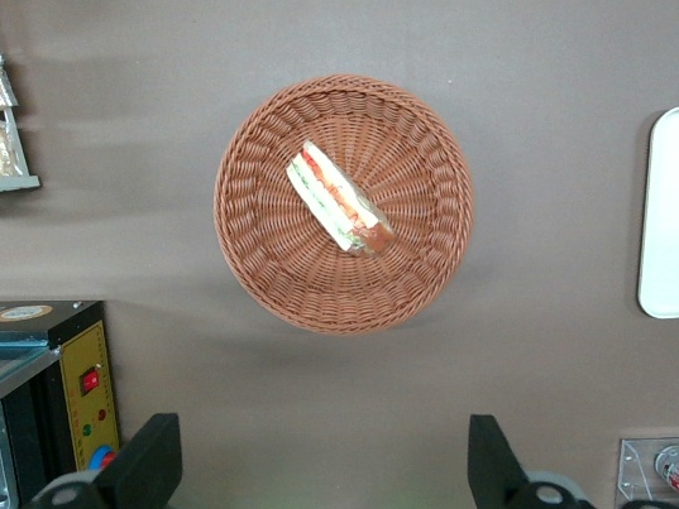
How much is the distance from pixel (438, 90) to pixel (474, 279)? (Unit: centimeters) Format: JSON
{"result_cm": 23.8}
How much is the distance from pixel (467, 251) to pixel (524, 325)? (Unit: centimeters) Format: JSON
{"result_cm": 12.6}
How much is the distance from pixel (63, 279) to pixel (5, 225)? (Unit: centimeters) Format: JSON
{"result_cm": 9.5}
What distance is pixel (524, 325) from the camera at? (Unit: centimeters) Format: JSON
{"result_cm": 63.0}
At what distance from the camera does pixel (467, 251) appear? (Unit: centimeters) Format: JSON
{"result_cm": 61.5}
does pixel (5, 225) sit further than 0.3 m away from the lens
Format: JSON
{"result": true}
